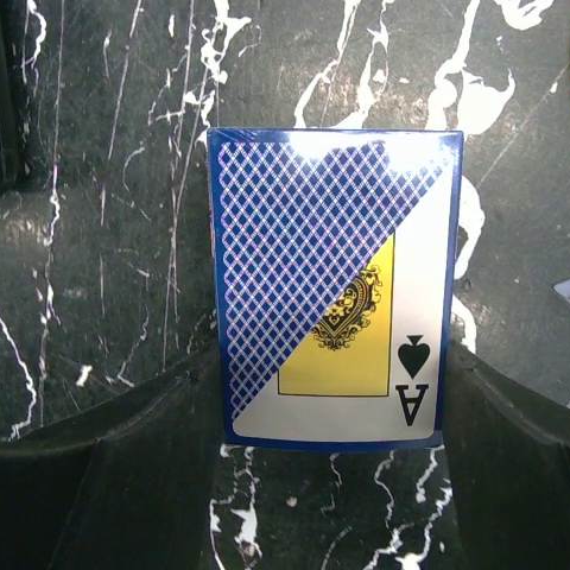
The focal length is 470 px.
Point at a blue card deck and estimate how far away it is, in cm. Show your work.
Pixel: (337, 285)
Edges: (334, 130), (334, 450)
Apparent size = 450 - 130 = 320 px
True size ≈ 8.8 cm
Distance from the camera = focal length · true size / apparent size = 470 · 8.8 / 320 = 12.9 cm
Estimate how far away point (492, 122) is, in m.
0.137
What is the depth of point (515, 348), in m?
0.157
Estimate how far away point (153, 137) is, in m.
0.137
